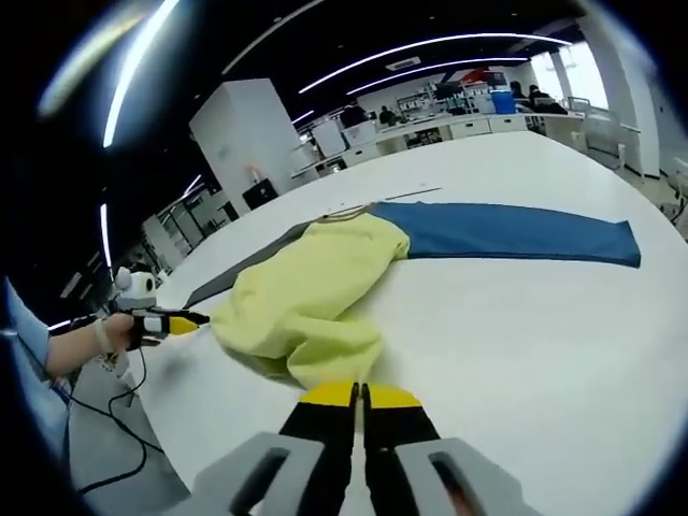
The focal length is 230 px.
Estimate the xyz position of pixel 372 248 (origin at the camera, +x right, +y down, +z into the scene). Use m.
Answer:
(0.022, -0.034, 0.297)

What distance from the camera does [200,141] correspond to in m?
2.307

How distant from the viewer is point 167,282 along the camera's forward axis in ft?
3.507

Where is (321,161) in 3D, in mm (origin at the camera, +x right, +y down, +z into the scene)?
(-378, -1260, 2284)

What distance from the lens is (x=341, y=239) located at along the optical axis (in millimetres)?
377

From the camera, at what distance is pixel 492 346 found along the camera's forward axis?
138 millimetres

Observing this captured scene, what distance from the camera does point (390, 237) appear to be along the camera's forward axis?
0.303m

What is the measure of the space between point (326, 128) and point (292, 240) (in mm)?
2176

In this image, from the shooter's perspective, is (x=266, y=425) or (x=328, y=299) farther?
(x=328, y=299)

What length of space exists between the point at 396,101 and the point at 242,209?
16.342 feet

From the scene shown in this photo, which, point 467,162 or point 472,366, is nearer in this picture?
point 472,366

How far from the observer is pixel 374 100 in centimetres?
483.1

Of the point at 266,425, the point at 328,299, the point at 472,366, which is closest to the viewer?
the point at 472,366

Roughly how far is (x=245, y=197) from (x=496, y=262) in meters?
2.915

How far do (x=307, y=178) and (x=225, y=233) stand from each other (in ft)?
6.610

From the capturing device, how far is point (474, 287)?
0.617 feet

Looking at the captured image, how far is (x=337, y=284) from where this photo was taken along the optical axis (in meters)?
0.257

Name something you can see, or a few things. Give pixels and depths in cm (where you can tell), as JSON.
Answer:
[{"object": "blue strip", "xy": [505, 231], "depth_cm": 22.3}, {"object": "garment", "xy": [306, 290]}]
